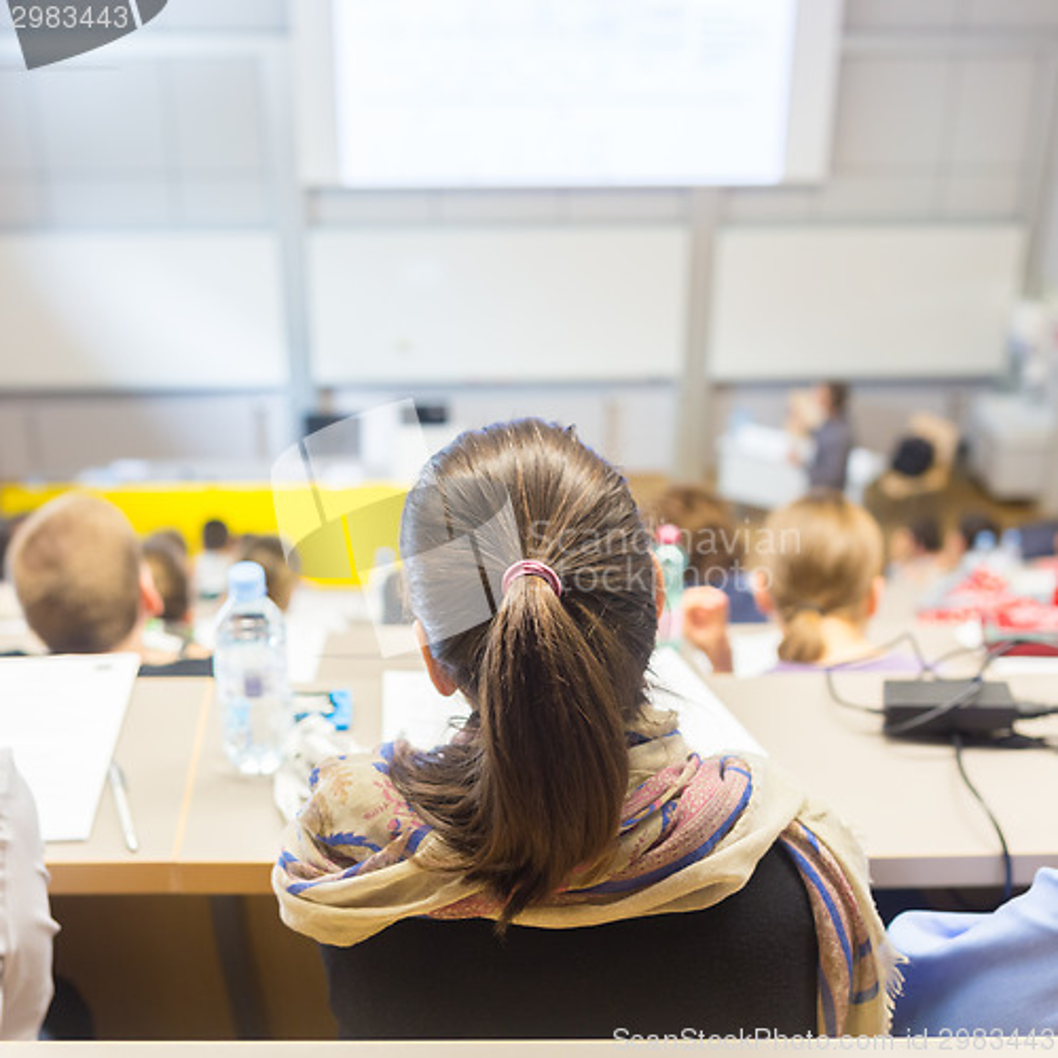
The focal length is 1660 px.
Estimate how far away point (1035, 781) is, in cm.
152.1
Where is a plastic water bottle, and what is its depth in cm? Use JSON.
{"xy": [252, 673], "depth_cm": 163.9}
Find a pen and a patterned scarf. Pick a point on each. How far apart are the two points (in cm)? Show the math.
Pen: pixel (123, 805), depth ~ 149.1 cm
Patterned scarf: pixel (642, 877), depth ~ 124.8 cm
Difference in the image plane ~ 44.9 cm
Depth difference = 149.1 - 124.8 = 24.3 cm
Total distance = sqrt(difference in the image plane**2 + depth difference**2) = sqrt(44.9**2 + 24.3**2) = 51.1 cm
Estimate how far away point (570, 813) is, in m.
1.211
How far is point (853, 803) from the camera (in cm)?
148.7
